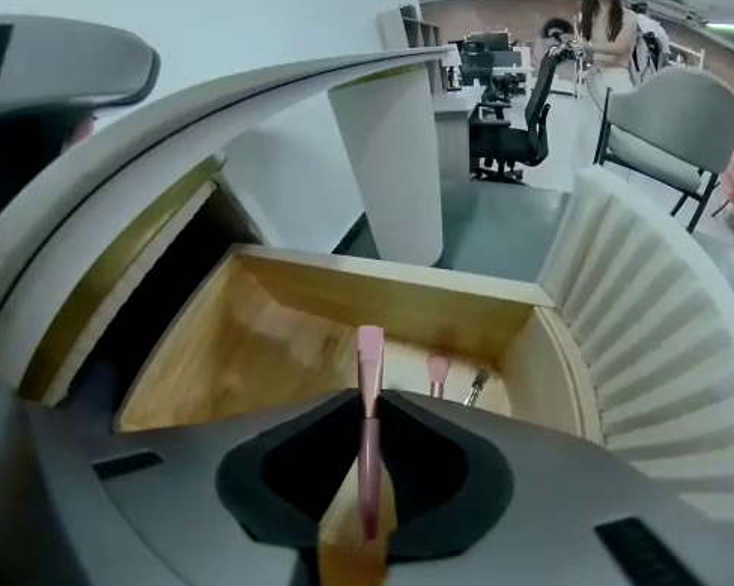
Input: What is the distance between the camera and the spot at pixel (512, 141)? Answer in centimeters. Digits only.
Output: 106.9
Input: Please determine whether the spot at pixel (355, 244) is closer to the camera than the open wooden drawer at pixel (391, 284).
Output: No.
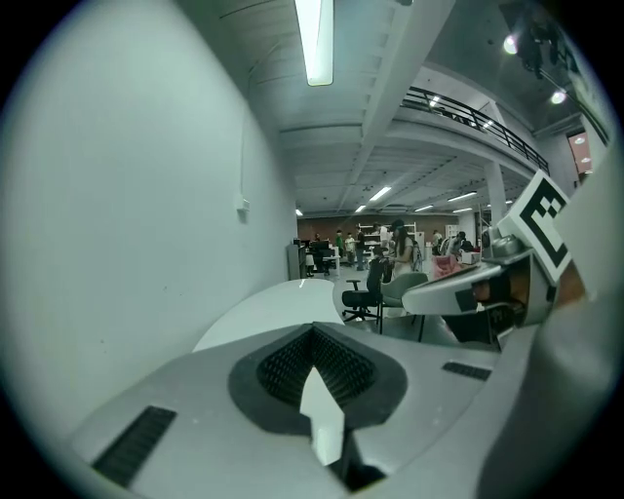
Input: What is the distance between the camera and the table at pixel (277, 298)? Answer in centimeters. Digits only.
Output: 85.4
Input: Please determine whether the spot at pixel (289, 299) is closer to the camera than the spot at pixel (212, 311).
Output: No.
